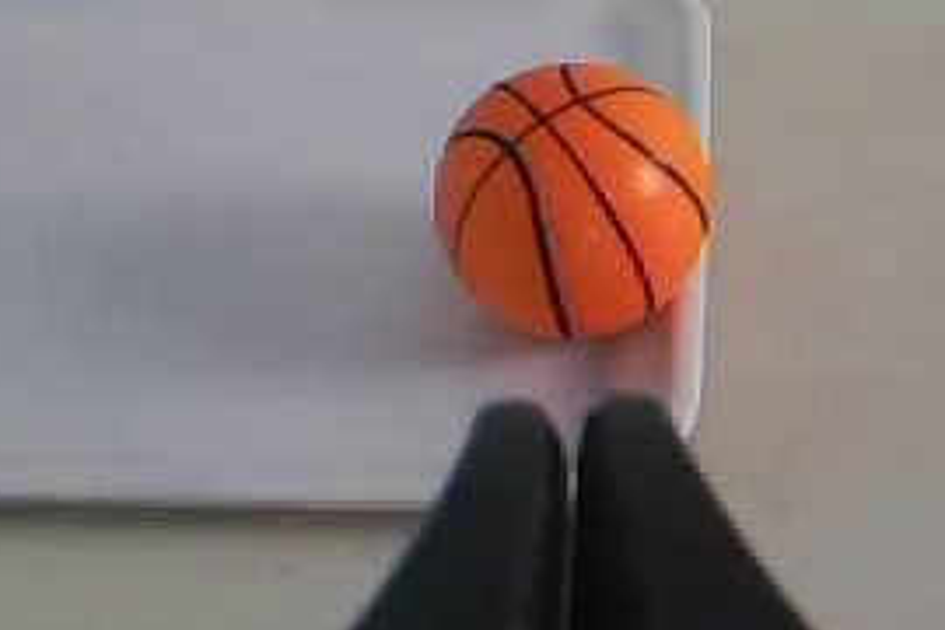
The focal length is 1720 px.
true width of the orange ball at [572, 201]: 2.3 inches
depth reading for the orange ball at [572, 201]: 13.7 inches
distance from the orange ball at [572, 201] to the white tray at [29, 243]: 6.1 inches
